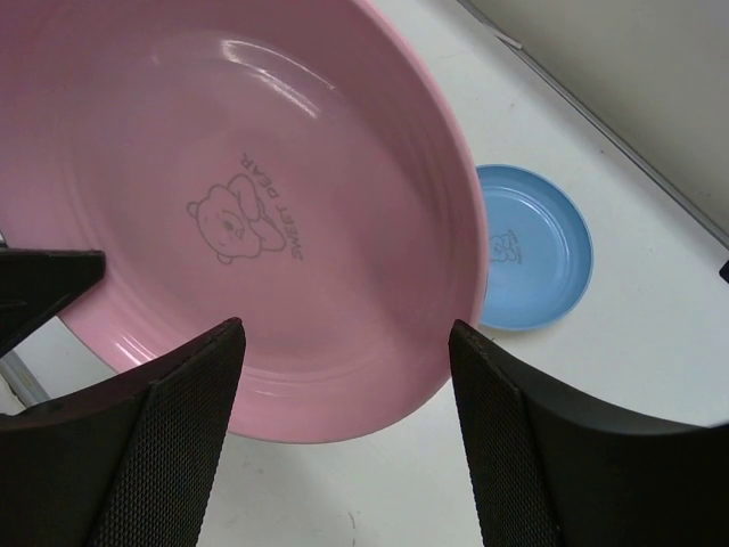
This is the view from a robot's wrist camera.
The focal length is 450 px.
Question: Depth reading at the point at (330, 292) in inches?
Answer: 7.5

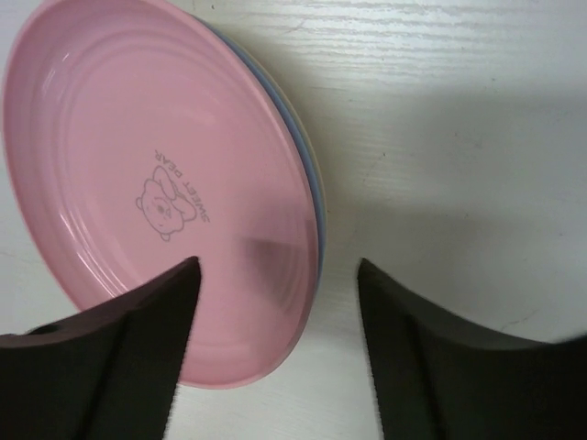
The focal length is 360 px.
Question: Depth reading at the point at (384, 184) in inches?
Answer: 6.9

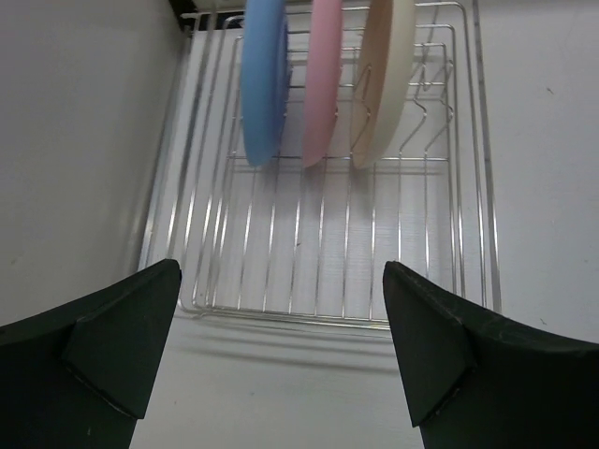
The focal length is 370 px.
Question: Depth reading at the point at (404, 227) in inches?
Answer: 17.5

